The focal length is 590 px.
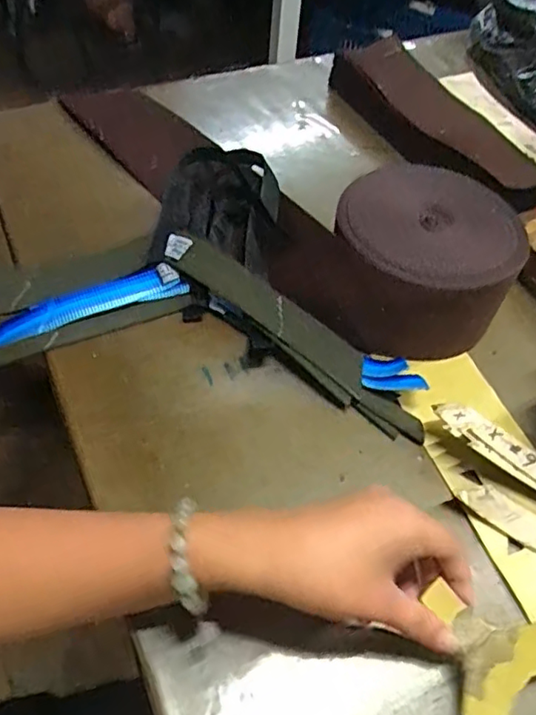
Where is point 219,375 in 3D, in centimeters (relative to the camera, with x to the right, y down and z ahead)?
(-3.7, 1.4, 44.6)

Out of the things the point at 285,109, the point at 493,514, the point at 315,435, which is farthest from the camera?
the point at 285,109

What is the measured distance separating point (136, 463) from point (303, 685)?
0.167 metres

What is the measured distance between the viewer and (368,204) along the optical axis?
0.452 m

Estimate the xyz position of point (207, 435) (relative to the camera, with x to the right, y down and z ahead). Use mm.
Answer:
(-42, 55, 414)

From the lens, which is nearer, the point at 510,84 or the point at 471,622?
the point at 471,622

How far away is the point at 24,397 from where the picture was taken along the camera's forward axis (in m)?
0.467

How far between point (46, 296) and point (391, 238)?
0.902ft

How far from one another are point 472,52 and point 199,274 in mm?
529

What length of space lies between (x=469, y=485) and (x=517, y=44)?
581 mm

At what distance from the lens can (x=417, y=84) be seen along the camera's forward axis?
64.9 centimetres

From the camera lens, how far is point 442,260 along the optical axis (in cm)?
41.6

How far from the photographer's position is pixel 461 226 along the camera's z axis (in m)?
0.434

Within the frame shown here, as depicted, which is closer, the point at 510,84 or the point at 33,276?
the point at 33,276

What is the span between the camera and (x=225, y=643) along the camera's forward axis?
336mm

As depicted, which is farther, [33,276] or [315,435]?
[33,276]

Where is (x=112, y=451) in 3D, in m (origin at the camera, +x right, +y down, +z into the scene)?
(-0.104, 0.063, 0.394)

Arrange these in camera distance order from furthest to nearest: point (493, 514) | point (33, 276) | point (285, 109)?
1. point (285, 109)
2. point (33, 276)
3. point (493, 514)

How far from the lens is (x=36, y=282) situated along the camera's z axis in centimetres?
47.2

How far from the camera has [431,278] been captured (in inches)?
16.24

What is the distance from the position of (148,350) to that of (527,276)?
31.6cm

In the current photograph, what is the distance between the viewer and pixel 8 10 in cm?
191.9

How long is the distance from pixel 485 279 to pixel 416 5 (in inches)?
75.38
